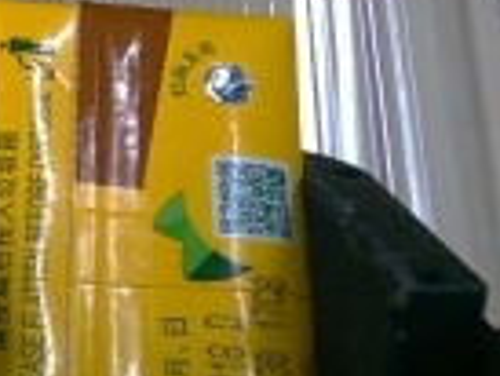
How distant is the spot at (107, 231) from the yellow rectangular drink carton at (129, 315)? 0.9cm
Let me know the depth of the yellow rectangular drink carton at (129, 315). 8.1cm
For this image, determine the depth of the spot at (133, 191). 8.4cm
